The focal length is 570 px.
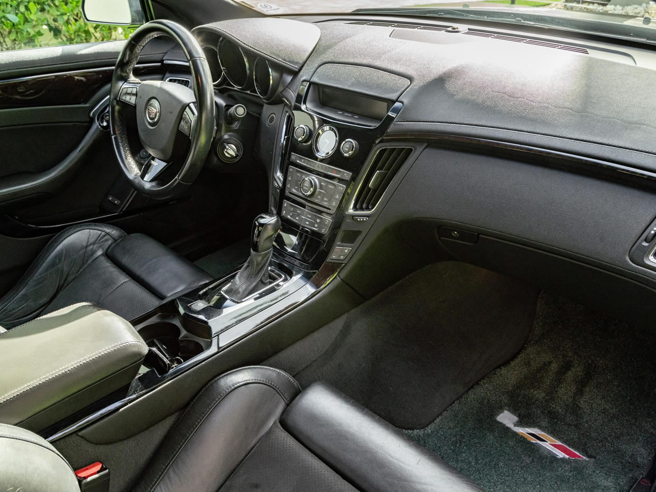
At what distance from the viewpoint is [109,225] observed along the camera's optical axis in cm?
194

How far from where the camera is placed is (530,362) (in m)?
1.87

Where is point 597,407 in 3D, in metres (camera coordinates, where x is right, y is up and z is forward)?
(0.82, -0.49, 1.72)

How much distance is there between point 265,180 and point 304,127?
0.71 metres

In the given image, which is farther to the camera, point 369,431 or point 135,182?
point 135,182

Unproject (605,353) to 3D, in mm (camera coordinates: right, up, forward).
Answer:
(891, -344, 1819)

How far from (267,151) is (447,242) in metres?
0.67

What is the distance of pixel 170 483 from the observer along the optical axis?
1110 millimetres

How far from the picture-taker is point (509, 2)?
5.48ft

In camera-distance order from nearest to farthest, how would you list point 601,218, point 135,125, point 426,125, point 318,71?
point 601,218
point 426,125
point 318,71
point 135,125

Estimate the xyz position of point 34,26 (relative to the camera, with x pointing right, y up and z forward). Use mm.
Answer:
(-1080, 808, 2085)

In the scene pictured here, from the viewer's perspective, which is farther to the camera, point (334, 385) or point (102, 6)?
point (102, 6)

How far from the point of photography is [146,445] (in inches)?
50.0

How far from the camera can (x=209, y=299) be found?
1512 millimetres

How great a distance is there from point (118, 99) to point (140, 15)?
2.38 ft

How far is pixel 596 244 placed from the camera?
1.16m

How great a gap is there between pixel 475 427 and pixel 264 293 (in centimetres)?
78

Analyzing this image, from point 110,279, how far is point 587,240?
130cm

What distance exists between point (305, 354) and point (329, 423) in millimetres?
438

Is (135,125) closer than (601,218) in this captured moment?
No

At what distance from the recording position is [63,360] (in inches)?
39.9

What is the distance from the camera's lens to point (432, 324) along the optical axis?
1842 millimetres

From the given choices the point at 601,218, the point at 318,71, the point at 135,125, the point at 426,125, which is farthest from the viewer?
the point at 135,125
